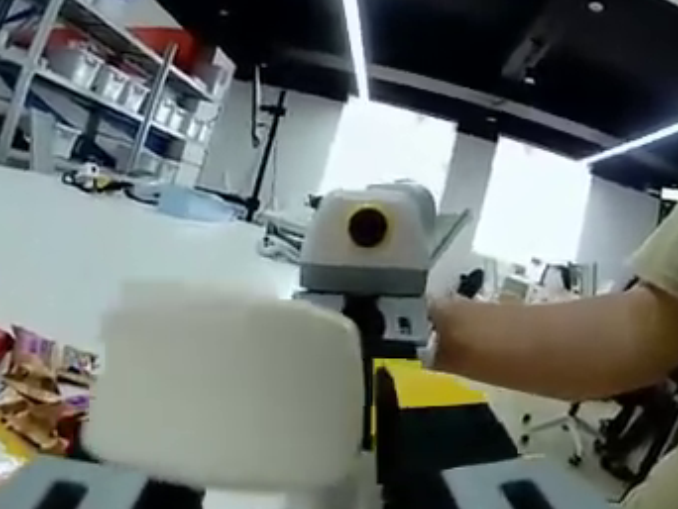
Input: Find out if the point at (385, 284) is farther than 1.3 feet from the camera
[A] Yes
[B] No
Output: [B]
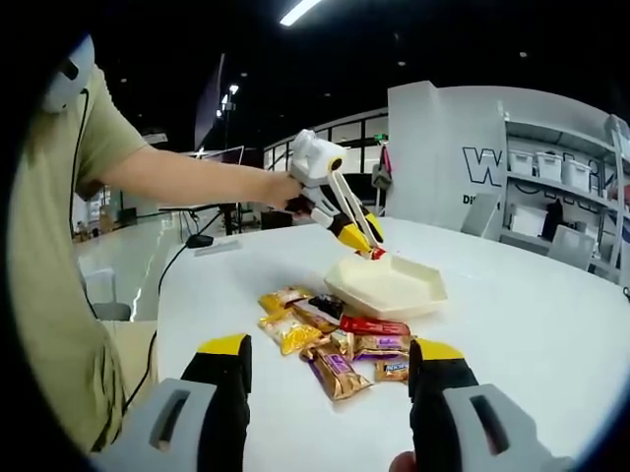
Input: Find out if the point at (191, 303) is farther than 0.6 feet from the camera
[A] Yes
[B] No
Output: [A]
